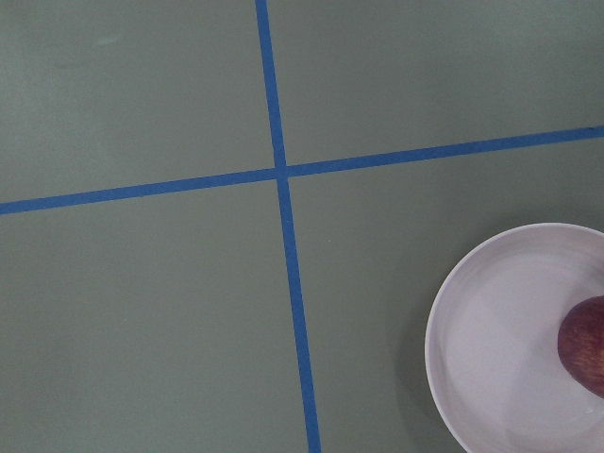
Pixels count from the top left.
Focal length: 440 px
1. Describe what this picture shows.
A pale round plate holding a dark reddish rounded object sits at the right of a grey surface marked with crossing blue lines.
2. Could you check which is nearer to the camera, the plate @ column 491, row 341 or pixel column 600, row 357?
pixel column 600, row 357
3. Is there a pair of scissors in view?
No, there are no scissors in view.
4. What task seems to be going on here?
Placing or picking up an object on a plate
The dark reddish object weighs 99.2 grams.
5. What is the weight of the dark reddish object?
99.2 grams
